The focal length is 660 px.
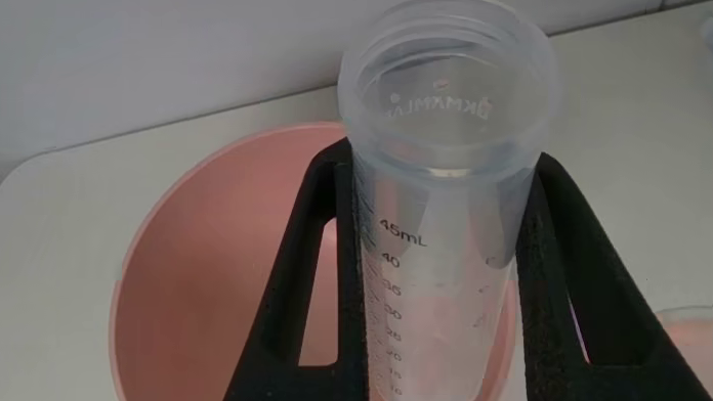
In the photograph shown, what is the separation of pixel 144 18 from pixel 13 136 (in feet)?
0.36

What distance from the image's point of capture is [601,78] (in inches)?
13.73

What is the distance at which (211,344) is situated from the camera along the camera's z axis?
293mm

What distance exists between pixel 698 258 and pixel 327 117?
198 mm

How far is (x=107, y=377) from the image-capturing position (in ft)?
1.06

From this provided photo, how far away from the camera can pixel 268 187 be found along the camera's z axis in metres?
0.29

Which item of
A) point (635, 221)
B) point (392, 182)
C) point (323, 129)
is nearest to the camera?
point (392, 182)

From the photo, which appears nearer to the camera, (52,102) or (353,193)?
(353,193)

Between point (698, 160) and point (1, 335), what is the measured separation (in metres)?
0.36

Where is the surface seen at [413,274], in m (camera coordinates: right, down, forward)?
(0.010, 0.013, 0.121)

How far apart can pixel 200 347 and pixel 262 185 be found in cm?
7.4

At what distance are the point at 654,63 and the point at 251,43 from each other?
0.21 metres

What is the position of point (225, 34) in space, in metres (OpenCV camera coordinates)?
(-0.061, -0.078, 0.311)

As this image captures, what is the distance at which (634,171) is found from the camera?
1.070 feet

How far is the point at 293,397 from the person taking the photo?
0.248ft

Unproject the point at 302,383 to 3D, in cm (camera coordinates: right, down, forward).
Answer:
(-0.6, 2.1, 7.7)

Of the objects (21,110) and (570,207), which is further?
(21,110)

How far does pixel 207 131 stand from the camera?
364mm

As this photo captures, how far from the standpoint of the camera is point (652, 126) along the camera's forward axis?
0.33 m

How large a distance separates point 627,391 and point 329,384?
0.03m

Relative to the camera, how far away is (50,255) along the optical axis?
0.35m

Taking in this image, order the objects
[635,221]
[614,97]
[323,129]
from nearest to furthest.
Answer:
[323,129], [635,221], [614,97]
